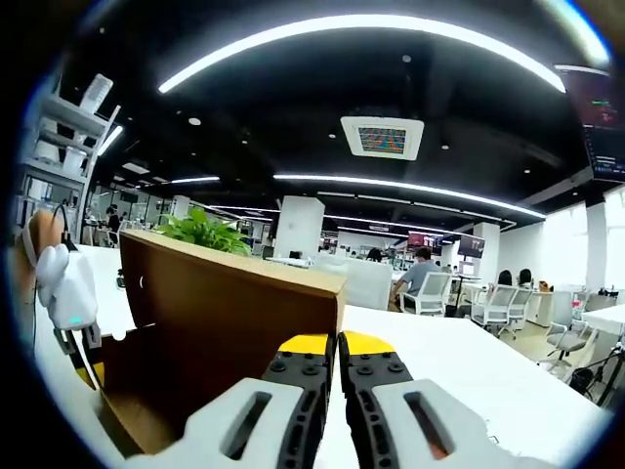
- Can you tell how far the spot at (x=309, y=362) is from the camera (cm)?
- 7.5 centimetres
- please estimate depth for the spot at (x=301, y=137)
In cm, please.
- 283.3 centimetres
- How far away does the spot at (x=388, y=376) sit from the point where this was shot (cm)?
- 6.3 centimetres
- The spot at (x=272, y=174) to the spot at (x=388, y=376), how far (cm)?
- 464.0 centimetres
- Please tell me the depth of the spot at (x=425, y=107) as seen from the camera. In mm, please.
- 1770 millimetres
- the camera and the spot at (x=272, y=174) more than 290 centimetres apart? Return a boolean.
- true
